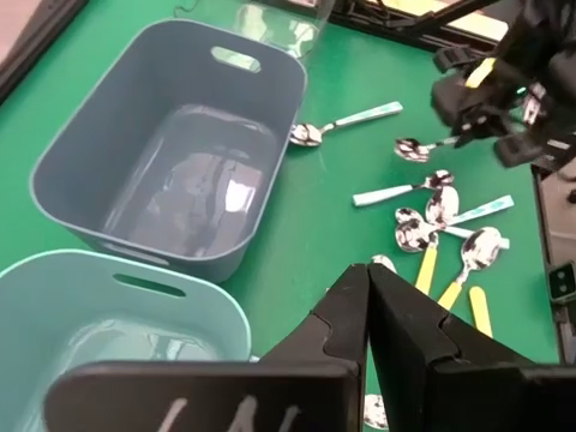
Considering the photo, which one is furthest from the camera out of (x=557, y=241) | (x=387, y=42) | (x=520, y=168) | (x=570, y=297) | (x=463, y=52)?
(x=557, y=241)

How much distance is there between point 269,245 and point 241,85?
20.3 cm

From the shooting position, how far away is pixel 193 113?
53.0 cm

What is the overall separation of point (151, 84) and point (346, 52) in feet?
1.10

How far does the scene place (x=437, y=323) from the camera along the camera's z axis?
6.8 centimetres

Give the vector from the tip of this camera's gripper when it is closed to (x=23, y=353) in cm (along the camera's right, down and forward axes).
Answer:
(-23.2, 9.0, 22.3)

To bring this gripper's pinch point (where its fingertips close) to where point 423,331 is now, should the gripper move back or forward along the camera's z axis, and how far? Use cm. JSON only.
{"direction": "back", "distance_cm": 4.2}

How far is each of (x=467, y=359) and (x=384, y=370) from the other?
3.4cm

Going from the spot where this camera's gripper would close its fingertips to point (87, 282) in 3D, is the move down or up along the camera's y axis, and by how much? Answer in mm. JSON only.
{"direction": "down", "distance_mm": 34}

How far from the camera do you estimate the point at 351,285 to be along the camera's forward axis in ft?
0.29

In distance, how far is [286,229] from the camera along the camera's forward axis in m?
0.47

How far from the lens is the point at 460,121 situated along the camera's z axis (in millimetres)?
413

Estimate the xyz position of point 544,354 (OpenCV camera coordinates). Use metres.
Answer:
(0.300, 0.163, 0.421)

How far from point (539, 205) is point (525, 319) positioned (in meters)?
0.19

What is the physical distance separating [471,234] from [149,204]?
0.40 m

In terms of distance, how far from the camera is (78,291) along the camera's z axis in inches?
13.38

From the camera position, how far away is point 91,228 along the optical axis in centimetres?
41.5

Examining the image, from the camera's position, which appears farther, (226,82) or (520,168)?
(520,168)

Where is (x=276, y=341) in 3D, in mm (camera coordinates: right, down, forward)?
(-11, 129, 402)

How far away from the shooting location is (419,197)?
0.51 metres

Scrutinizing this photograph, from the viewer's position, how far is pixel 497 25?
2.532ft

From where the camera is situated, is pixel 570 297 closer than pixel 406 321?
No

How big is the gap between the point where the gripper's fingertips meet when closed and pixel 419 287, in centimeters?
36.6

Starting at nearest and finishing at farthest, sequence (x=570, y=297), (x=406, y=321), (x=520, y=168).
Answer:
(x=406, y=321) → (x=570, y=297) → (x=520, y=168)

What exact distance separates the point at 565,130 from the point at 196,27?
40.6 cm

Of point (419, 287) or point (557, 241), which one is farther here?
point (557, 241)

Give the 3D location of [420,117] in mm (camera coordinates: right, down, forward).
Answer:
(209, -156, 593)
